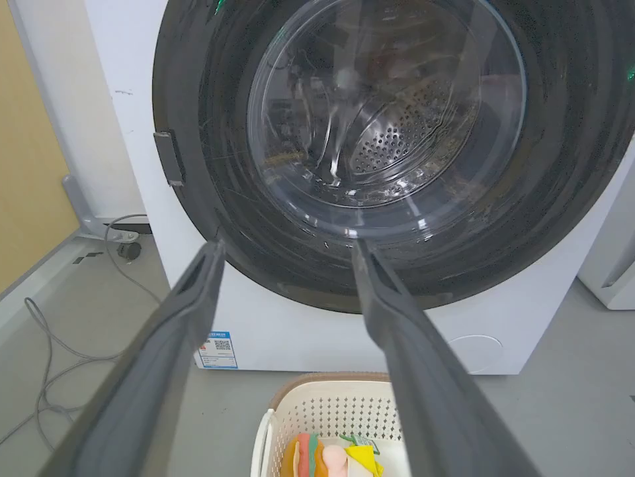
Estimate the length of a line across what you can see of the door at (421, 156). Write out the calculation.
Physical size ≈ 48.4 cm
Edges: (159, 156), (622, 156)
Apparent size = 622 - 159 = 463 px
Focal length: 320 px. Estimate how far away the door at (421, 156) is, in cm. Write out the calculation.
Depth = focal length * physical size / apparent size = 320 * 48.4 / 463 = 33.5 cm
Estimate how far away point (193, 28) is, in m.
0.291
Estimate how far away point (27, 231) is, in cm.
84.4
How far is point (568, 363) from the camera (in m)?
0.624
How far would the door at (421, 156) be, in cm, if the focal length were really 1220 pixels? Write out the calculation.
Depth = focal length * physical size / apparent size = 1220 * 48.4 / 463 = 127.5 cm
